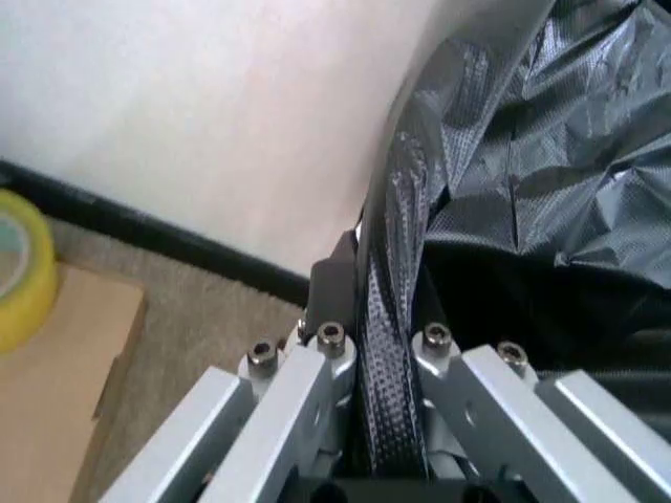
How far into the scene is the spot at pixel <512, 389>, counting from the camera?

I'd estimate 6.9 cm.

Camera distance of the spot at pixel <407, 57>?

Around 33.2 cm.

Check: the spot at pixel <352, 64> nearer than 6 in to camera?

nope

